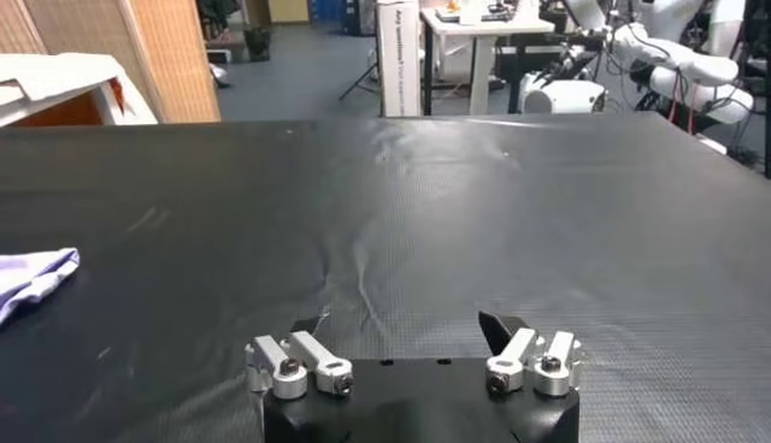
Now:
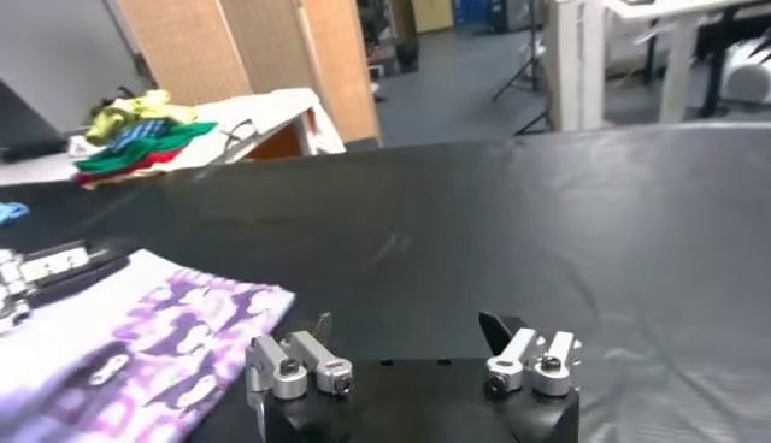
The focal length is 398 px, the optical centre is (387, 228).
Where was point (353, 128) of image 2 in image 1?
[188, 112]
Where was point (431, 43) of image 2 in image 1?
[285, 36]
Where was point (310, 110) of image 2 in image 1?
[113, 81]
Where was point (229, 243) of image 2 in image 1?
out of view
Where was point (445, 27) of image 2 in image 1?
[300, 21]
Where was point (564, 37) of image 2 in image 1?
[385, 40]
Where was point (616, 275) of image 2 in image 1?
[354, 239]
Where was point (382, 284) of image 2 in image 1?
[121, 258]
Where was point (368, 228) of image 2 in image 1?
[126, 201]
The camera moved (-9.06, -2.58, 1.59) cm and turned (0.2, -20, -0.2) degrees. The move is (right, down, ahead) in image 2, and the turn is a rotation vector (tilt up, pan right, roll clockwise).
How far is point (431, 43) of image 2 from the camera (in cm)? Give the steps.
Same point in image 1: (285, 36)
Lens distortion: small
With the camera's turn undone = (285, 36) rotated by (-0.2, 20, 0.2) degrees = (427, 43)
Disparity in x = 427 - 431 = -4 px, too small to triangulate
Estimated depth ≈ 603.9 cm
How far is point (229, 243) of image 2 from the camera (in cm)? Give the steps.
Same point in image 1: out of view, so can't triangulate
Estimated depth ≈ 50.1 cm
